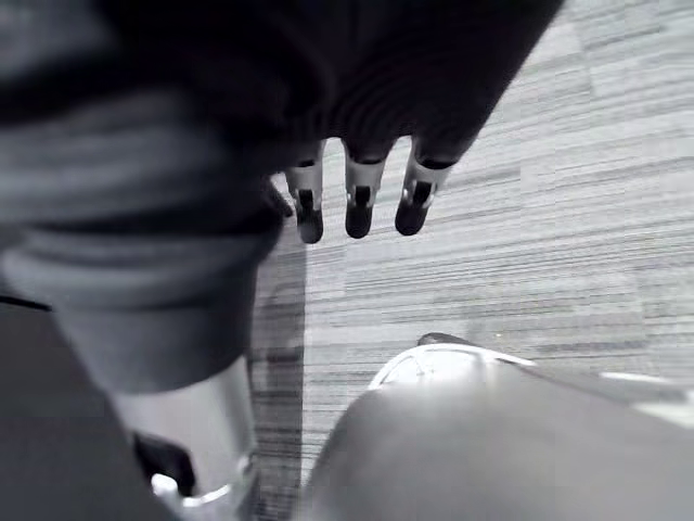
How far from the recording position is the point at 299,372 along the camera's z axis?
63.8 centimetres

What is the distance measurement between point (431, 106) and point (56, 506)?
1.188ft

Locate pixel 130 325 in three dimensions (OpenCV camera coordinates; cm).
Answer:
(-3.4, 0.8, 5.2)

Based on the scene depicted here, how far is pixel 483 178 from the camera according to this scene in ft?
1.95

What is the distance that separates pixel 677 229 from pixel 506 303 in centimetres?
25.7

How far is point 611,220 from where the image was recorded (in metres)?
0.51

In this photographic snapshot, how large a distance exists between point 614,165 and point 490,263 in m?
0.24

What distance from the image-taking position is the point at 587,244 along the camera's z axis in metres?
0.51

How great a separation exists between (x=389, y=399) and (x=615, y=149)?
0.64 meters

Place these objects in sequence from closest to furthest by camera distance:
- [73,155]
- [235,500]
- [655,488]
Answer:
1. [73,155]
2. [235,500]
3. [655,488]

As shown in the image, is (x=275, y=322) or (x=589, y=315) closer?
(x=589, y=315)

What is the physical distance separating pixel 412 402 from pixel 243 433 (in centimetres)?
6.0

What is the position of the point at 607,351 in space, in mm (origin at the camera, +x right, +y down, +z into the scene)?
(393, 114, 477)

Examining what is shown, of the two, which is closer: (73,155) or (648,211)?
(73,155)

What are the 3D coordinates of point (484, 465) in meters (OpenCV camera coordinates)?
(0.041, 0.055, 0.093)

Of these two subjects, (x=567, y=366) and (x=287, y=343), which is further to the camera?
(x=287, y=343)

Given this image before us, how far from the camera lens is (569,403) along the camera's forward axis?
0.14 m

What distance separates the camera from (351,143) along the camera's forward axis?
85 mm

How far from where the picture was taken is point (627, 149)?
51.5 centimetres

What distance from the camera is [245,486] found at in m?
0.08

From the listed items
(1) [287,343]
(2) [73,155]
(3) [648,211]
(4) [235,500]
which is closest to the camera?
(2) [73,155]

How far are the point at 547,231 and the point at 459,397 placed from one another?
527 millimetres

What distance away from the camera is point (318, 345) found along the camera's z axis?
639mm
